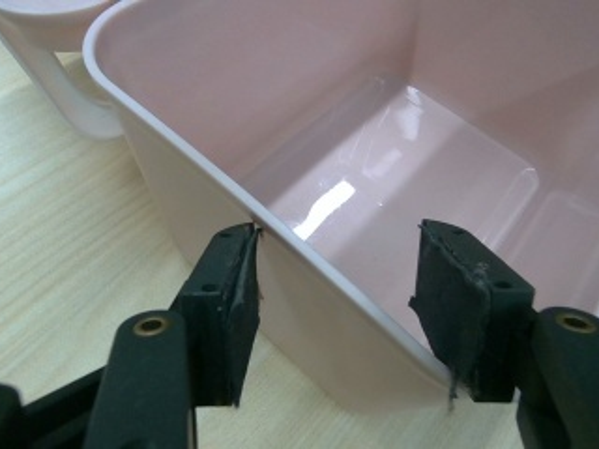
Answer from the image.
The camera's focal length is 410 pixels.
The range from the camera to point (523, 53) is 9 inches.
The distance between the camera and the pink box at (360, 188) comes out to 10 inches.
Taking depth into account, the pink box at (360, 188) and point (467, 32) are 5 inches apart.
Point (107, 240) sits 9 inches from the camera.
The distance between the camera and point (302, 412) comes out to 8 inches.
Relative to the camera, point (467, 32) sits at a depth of 10 inches.
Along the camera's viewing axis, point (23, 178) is 9 inches out.
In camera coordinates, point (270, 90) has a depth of 9 inches.
